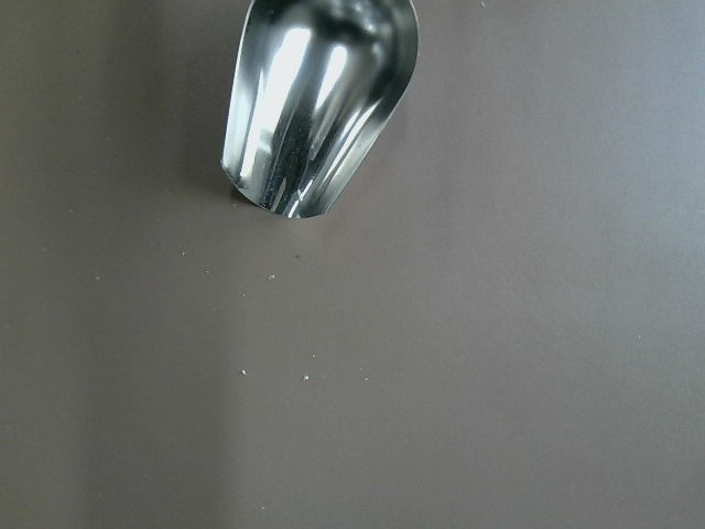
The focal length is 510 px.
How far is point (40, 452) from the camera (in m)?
0.31
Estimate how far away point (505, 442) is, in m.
0.33
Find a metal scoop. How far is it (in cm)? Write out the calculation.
Location: (324, 71)
Edges: (232, 90), (390, 115)
Apparent size = √((390 − 232)² + (115 − 90)²) = 160 px
Actual size ≈ 8.9 cm
Distance from the camera = focal length × actual size ÷ apparent size = 510 × 8.9 ÷ 160 = 28.4 cm
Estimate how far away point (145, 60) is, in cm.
31.2
